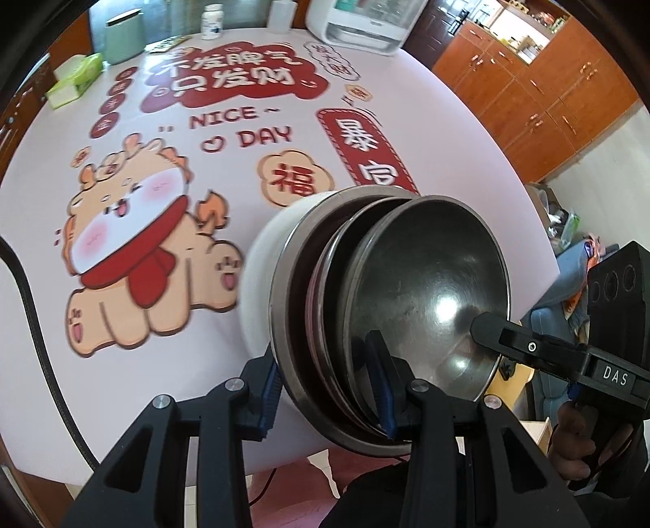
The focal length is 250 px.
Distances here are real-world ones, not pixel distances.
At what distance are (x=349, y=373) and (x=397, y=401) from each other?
0.025 meters

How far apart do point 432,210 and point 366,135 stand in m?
0.272

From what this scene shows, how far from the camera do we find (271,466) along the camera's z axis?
0.557 feet

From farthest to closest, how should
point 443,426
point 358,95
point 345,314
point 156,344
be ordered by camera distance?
point 358,95
point 156,344
point 345,314
point 443,426

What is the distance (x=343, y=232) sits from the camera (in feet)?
0.349

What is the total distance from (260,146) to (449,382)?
30.0 centimetres

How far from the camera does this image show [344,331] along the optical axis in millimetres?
93

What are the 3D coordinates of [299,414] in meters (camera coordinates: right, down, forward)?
(-0.021, 0.120, 0.191)

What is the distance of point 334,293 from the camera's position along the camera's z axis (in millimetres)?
99

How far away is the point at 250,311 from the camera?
0.189 metres

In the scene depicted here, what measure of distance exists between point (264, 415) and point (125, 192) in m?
0.276

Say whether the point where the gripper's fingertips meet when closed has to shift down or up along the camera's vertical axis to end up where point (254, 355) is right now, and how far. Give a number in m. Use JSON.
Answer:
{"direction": "down", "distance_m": 0.026}

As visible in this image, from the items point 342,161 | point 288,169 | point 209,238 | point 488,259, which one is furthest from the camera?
point 342,161

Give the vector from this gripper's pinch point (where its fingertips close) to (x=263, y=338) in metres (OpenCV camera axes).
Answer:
(-0.046, 0.014, 0.055)

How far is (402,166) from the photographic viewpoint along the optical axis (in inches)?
12.58

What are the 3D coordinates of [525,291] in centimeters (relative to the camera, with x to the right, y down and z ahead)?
(35.3, 2.7, 32.9)

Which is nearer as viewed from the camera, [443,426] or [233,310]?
[443,426]

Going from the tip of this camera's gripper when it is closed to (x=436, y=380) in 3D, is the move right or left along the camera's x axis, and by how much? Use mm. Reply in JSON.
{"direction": "right", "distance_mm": 65}

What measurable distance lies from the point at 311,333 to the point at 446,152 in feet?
1.428

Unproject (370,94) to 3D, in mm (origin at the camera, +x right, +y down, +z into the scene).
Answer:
(89, -343, 374)

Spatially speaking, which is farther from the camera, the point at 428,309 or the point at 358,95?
the point at 358,95

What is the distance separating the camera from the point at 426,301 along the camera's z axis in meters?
0.133

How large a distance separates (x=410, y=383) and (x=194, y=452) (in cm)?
17.6

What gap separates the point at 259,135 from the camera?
270 mm

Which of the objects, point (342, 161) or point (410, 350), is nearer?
point (410, 350)

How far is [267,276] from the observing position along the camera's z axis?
201mm

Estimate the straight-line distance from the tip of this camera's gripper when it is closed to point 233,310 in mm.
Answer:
106
